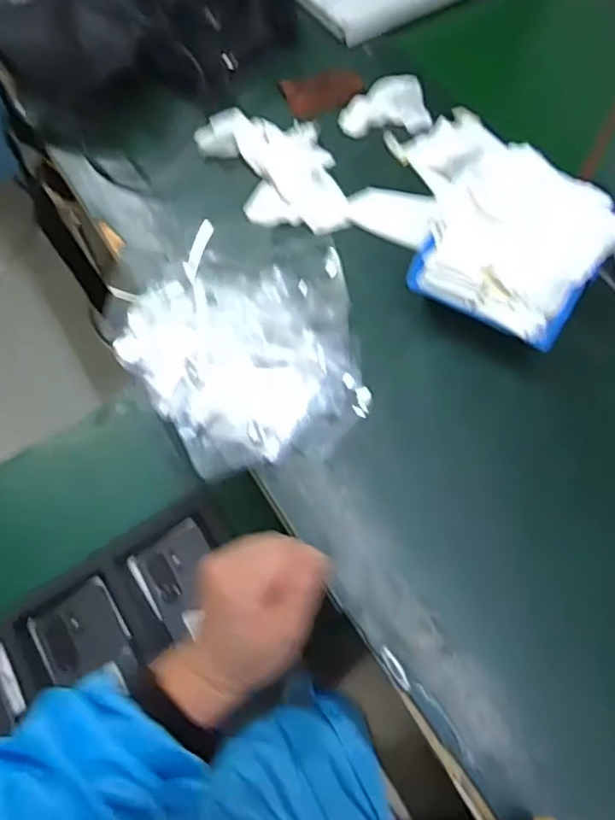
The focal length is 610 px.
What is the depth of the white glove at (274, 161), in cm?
59.1
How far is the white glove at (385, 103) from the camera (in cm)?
61.6
